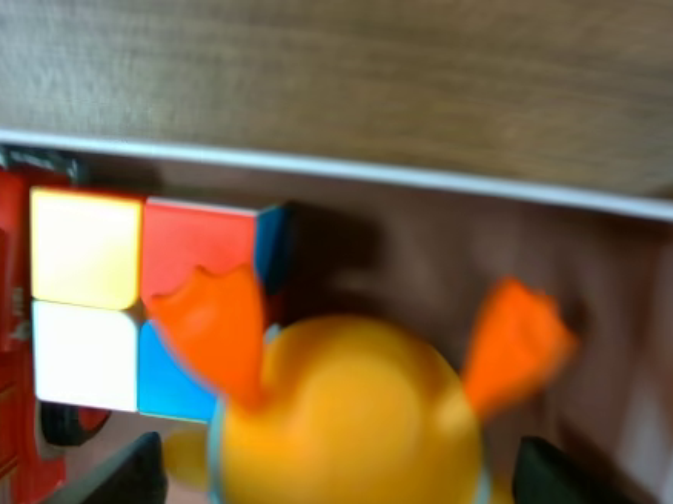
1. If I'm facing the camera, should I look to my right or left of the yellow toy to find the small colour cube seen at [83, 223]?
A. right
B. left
A. right
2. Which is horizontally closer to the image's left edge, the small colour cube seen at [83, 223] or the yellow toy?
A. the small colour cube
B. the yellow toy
A. the small colour cube
